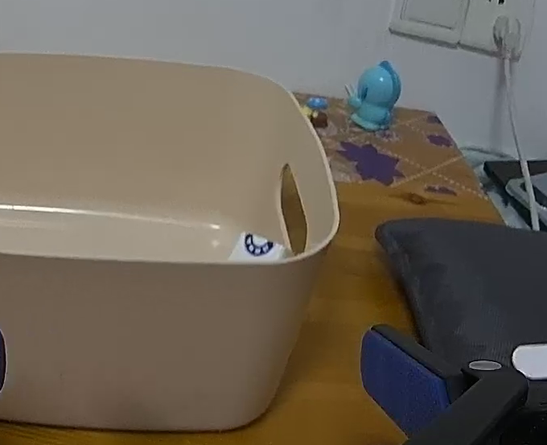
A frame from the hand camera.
### Find which of pixel x=233, y=364 and pixel x=542, y=284 lies farther from the camera.
A: pixel x=233, y=364
B: pixel x=542, y=284
B

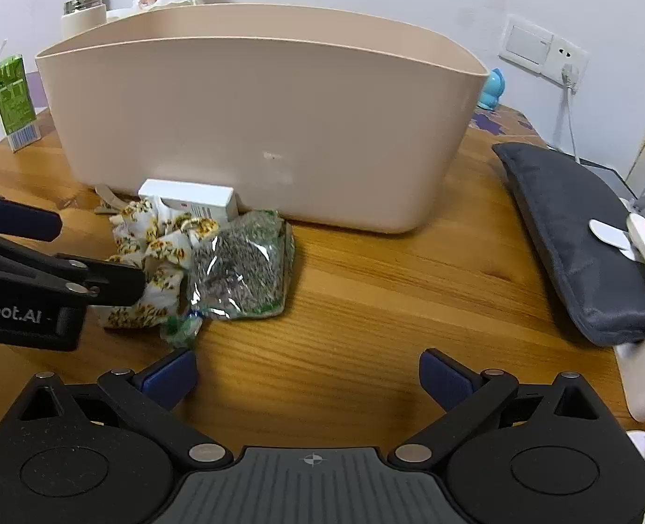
### Find which of pixel x=268, y=208 and pixel x=460, y=101 lies farther from the camera.
A: pixel x=460, y=101
B: pixel x=268, y=208
B

